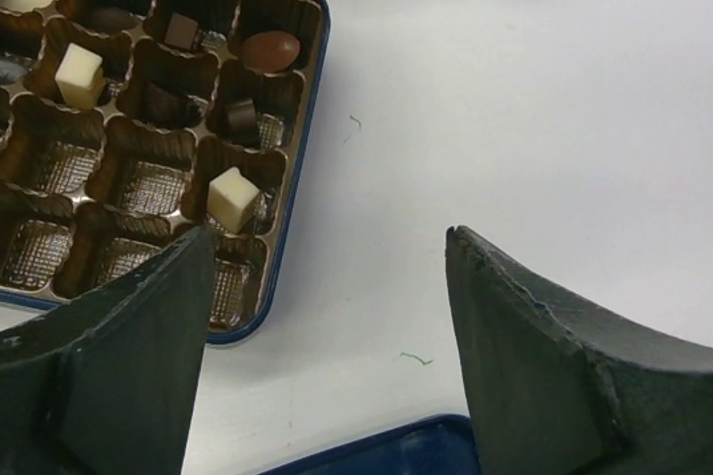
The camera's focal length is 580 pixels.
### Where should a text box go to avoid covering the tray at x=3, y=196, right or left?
right

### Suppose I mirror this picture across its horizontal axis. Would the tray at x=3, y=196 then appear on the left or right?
left

